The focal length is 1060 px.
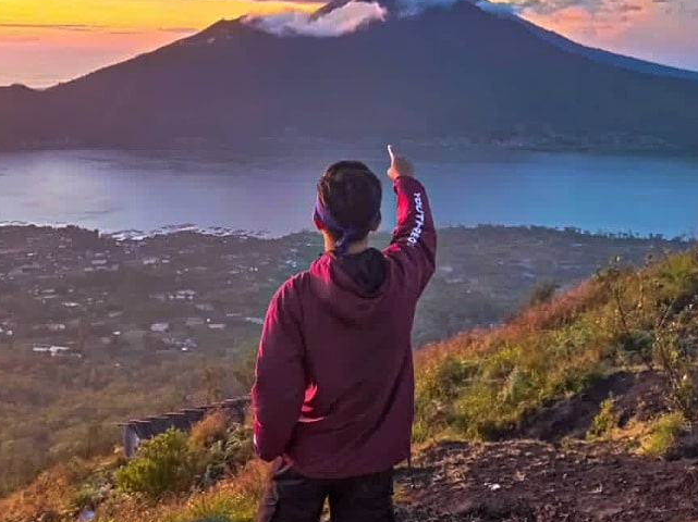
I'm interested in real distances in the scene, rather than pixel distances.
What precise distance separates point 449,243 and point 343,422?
160 ft

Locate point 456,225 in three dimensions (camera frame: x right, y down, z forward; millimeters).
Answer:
(5662, -1858, 56023)

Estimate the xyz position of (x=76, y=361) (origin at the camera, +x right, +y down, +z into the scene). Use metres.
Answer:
(-10.30, 3.81, 39.87)

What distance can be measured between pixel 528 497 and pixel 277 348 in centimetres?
242

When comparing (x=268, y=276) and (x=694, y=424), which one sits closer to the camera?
(x=694, y=424)

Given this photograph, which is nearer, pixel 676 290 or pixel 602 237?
pixel 676 290

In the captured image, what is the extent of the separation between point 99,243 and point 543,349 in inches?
2264

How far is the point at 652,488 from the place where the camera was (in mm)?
4754

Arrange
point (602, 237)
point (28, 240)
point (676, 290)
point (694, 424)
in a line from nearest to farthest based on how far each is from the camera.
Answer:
point (694, 424)
point (676, 290)
point (602, 237)
point (28, 240)

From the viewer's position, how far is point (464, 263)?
44.2 meters

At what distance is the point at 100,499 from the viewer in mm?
7666

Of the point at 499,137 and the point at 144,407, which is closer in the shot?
the point at 144,407

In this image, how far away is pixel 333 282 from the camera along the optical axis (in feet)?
9.16

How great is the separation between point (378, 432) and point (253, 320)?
3827 centimetres

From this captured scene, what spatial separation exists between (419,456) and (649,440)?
1.19m

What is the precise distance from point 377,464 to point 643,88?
6903 cm

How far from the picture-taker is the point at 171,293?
49525 millimetres

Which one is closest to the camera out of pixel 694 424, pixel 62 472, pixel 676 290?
pixel 694 424

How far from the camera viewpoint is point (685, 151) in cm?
6001

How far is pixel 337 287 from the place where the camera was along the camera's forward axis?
279 cm

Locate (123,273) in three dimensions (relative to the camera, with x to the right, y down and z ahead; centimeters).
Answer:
(-1147, 64, 5377)

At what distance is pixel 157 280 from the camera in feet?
171

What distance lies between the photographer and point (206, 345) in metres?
39.0
